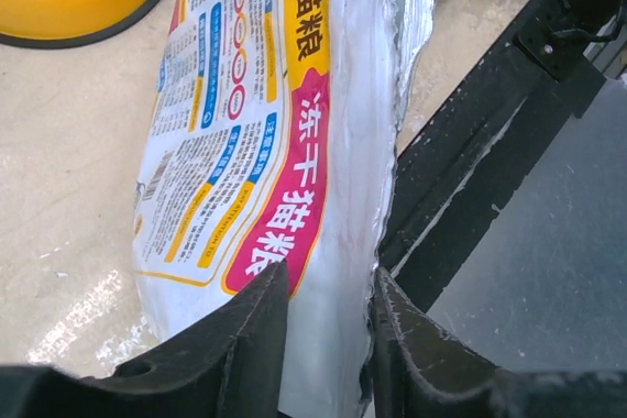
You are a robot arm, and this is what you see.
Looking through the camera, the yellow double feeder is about 14.2 inches away.
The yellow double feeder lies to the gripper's left.
